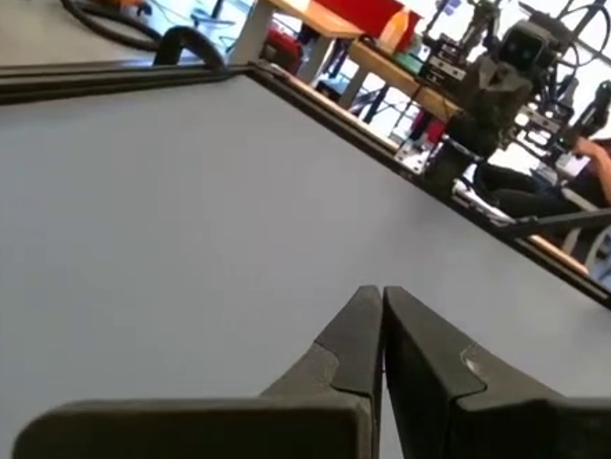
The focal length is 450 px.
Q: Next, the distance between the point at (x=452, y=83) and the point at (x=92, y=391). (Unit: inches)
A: 20.4 inches
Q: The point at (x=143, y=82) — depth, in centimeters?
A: 48.8 centimeters
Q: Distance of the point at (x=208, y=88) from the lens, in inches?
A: 23.1 inches
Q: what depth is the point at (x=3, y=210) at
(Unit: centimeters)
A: 26.3 centimeters
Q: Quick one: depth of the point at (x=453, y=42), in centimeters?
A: 54.1 centimeters
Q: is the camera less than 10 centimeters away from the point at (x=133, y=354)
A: no
